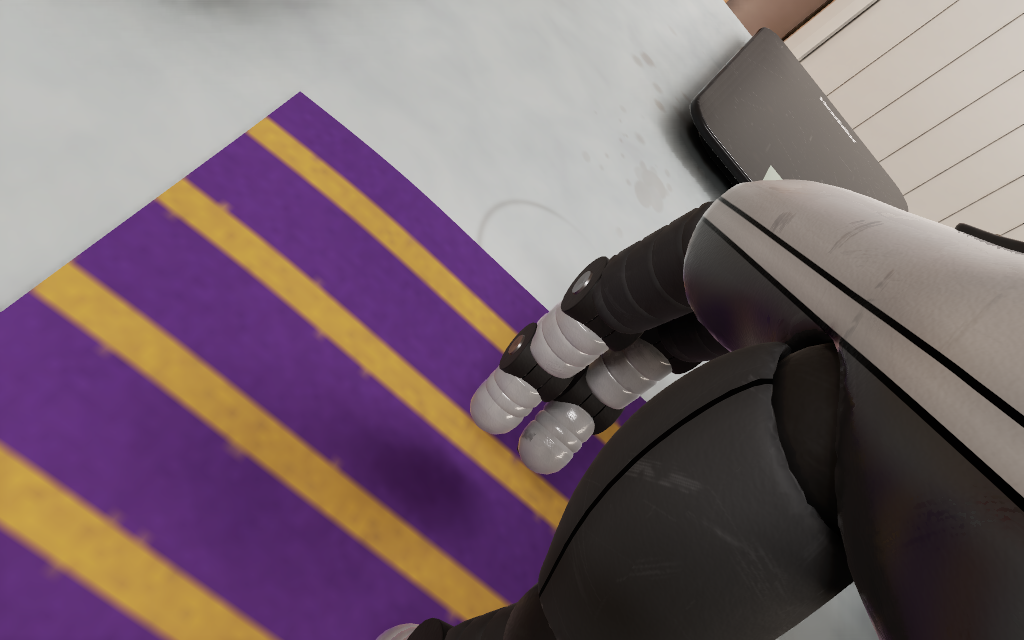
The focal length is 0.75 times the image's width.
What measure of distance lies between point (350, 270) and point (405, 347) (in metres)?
0.027

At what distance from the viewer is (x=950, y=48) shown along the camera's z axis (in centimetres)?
160.5

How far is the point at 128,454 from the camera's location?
157mm

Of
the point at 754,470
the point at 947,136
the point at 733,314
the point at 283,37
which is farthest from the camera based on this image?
the point at 947,136

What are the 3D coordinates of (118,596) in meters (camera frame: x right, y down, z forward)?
(-0.073, 0.051, 0.144)

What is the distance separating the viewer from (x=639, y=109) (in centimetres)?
39.0

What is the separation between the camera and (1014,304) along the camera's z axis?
6.7cm

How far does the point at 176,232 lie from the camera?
0.188m

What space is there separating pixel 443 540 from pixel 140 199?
11.2 cm

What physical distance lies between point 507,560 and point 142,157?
5.46 inches

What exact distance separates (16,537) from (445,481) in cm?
9.7

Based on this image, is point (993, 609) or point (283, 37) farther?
point (283, 37)

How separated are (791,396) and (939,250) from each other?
0.074 ft

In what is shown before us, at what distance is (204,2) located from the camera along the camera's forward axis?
0.231m

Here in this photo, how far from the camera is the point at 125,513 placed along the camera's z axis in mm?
152

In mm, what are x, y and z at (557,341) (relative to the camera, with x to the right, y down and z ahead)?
(10, 5, 177)

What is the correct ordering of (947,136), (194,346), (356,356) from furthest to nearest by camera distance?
(947,136) → (356,356) → (194,346)

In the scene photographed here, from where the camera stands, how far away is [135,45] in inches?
8.16

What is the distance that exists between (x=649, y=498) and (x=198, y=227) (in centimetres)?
14.7

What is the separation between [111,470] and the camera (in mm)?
154

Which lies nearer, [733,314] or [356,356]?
[733,314]

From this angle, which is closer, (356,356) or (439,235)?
(356,356)

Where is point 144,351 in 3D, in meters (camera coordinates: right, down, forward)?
(-0.080, 0.007, 0.169)
